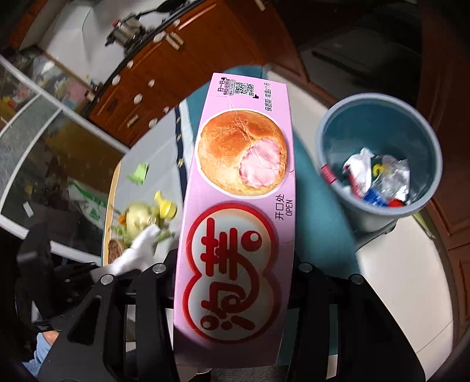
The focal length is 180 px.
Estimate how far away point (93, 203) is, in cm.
92.1
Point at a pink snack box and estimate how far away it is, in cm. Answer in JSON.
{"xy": [235, 254], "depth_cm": 6.4}
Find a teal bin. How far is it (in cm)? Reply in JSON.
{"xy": [348, 127], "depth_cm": 30.2}
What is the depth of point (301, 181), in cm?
20.0
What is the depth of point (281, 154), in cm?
7.8
